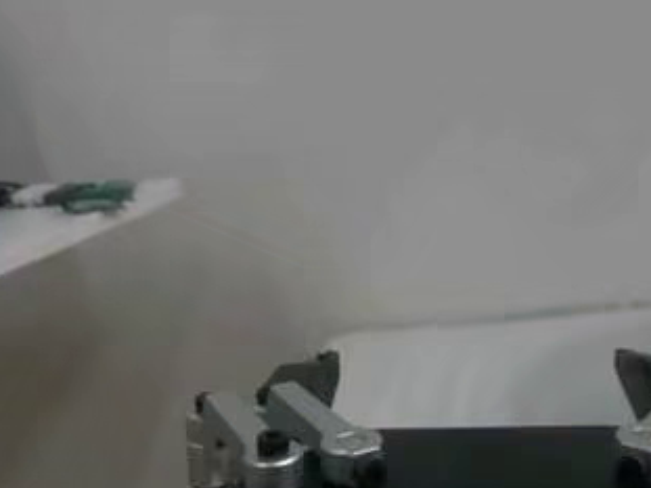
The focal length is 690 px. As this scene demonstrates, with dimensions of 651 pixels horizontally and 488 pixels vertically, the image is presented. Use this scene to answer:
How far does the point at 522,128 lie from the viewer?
68.1 centimetres

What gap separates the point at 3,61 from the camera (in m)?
0.840

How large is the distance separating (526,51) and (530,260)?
220mm

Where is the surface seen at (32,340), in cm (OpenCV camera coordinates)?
(-35.7, 11.7, 93.5)

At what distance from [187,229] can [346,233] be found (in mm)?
188

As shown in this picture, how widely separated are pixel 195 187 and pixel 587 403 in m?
0.487

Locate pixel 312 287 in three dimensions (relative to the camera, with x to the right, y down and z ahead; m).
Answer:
(-0.011, 0.049, 0.802)

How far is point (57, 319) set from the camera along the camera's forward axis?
0.915 m

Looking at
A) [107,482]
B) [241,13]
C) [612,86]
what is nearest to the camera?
[612,86]

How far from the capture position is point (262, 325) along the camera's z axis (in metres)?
0.835

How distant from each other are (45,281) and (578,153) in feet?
2.137

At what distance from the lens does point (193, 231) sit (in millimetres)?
827

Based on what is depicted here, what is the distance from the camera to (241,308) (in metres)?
0.837

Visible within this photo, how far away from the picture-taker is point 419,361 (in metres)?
0.683

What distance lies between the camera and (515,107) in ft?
2.218

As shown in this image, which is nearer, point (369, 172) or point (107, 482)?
point (369, 172)

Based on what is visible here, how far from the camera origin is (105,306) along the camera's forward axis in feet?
2.920

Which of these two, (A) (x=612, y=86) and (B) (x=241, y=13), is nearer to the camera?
(A) (x=612, y=86)

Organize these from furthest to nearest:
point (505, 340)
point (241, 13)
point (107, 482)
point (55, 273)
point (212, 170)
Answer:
point (107, 482), point (55, 273), point (212, 170), point (241, 13), point (505, 340)

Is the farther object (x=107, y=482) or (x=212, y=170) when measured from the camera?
(x=107, y=482)

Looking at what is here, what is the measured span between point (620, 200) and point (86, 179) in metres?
0.602

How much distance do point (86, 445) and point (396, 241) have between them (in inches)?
19.57

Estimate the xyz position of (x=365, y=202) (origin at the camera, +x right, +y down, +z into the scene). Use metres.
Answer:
(0.046, -0.046, 0.755)
